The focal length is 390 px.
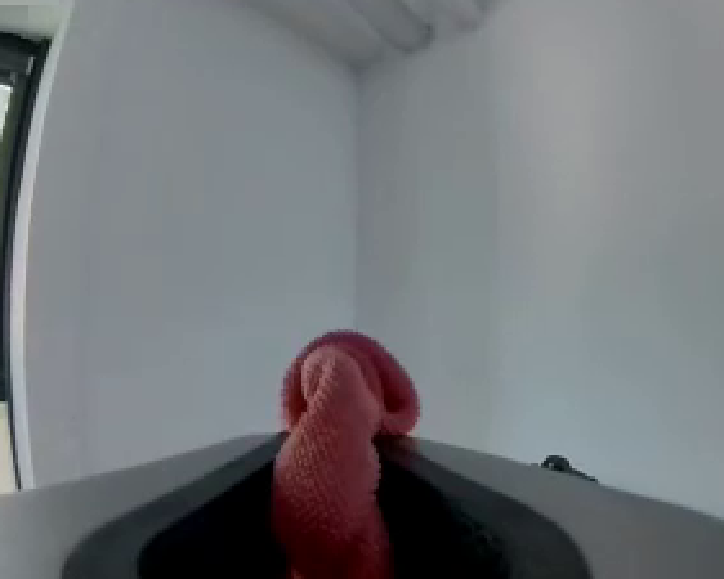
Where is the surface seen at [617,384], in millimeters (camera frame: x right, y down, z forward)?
(636, 245, 888)

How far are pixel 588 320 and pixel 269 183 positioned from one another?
0.96 m

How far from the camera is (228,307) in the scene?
100.4 centimetres

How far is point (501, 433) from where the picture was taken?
42.44 inches

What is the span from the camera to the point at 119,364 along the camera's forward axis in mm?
766

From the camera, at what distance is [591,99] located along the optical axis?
0.91m

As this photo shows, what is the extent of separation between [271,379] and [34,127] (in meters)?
0.92

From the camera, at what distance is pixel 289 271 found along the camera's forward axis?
3.870ft

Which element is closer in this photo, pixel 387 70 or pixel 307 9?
pixel 307 9

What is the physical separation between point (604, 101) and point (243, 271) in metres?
1.09

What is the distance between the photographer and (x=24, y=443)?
638 millimetres

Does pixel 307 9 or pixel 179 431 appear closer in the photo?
pixel 179 431

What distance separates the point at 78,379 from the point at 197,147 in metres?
0.62

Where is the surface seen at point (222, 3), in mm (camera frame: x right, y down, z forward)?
(-400, -840, 923)

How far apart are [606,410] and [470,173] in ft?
2.50

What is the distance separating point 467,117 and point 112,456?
4.423 feet

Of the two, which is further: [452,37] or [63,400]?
[452,37]

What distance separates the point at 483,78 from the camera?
3.618 feet

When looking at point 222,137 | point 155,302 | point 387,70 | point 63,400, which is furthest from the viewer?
point 387,70

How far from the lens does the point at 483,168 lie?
1121 mm

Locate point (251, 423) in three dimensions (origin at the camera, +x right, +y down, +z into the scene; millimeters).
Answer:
(-312, 390, 1071)

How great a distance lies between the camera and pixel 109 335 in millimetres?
748

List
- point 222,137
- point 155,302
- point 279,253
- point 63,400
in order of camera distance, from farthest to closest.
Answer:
point 279,253, point 222,137, point 155,302, point 63,400
